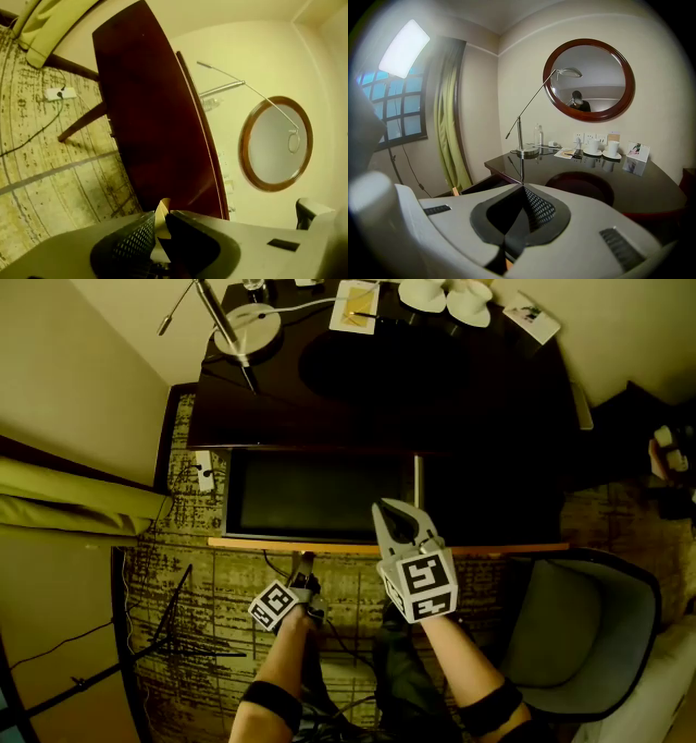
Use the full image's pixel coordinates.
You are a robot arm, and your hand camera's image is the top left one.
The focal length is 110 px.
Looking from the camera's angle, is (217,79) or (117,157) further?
(117,157)

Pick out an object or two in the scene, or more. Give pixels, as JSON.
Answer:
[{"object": "little", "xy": [163, 216]}]

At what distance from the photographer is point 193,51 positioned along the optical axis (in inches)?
32.78

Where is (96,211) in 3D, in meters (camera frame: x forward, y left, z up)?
(0.540, 0.497, -0.456)

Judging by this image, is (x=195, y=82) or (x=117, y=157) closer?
(x=195, y=82)

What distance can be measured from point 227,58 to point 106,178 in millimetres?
1343

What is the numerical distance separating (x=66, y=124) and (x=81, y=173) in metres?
0.348

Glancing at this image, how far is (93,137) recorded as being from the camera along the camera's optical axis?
2.496 ft

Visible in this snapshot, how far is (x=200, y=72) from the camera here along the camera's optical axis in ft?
2.758

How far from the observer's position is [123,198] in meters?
0.820

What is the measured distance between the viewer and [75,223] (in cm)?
37.6

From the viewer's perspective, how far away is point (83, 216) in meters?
0.443

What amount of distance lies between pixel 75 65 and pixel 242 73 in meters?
1.300

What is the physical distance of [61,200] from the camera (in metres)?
0.372

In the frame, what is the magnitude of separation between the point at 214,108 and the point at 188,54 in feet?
1.644

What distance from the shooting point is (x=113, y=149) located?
0.942m

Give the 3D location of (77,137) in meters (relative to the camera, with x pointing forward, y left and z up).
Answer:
(0.620, 0.654, 0.031)

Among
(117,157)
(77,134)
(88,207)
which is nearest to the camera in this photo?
(88,207)
